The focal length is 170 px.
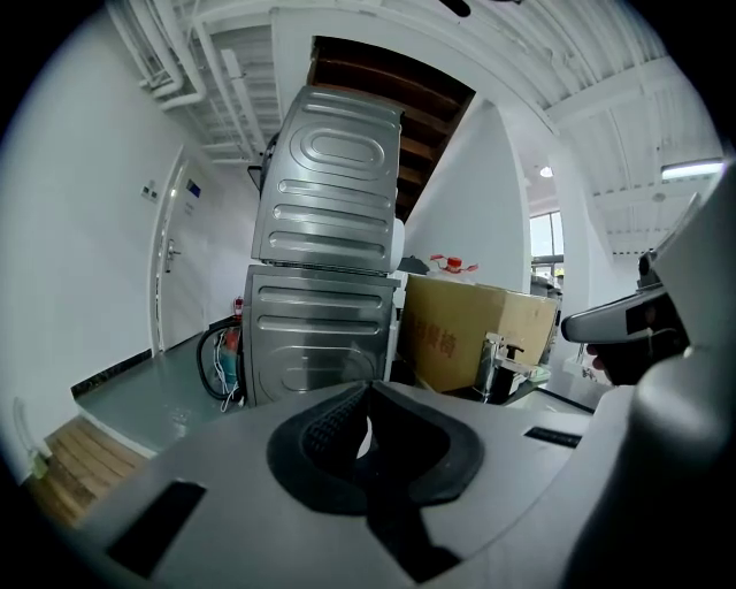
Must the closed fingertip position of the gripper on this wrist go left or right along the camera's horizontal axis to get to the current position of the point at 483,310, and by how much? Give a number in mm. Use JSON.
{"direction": "right", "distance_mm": 350}

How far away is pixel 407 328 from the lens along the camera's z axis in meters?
0.895

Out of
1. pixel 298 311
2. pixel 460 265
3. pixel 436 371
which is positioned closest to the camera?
pixel 298 311

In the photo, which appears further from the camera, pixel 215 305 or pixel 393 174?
pixel 215 305

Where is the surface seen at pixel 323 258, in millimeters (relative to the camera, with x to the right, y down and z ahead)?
(-144, -122, 544)

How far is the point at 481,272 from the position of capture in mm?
1083

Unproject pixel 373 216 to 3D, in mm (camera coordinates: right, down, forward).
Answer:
(17, -279, 579)

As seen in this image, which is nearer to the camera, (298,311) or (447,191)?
(298,311)

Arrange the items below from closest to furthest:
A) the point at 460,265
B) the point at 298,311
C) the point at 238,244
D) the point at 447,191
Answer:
the point at 298,311, the point at 460,265, the point at 447,191, the point at 238,244

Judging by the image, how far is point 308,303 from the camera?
1.778ft

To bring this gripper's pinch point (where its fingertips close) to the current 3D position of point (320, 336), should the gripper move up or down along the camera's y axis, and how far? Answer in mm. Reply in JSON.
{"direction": "down", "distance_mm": 82}

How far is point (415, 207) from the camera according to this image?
2029 millimetres

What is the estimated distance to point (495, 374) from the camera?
0.381m

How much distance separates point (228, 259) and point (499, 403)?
3.298 metres

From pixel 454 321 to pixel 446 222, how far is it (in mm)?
1240

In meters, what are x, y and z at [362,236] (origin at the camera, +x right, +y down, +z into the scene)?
(-0.019, -0.204, 0.575)

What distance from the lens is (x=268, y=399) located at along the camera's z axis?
1.712 feet

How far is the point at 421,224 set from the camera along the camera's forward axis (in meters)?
1.897

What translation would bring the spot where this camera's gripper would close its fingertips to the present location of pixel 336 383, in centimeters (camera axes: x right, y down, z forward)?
(-12.3, 26.4, 47.2)

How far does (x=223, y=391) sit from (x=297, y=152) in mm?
1376

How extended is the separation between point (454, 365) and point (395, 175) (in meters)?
0.745

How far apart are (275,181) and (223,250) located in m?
2.488

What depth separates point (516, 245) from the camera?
32.39 inches

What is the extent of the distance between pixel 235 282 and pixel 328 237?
9.641 ft

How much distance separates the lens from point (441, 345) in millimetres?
631

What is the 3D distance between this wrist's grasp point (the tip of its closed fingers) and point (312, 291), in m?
0.477
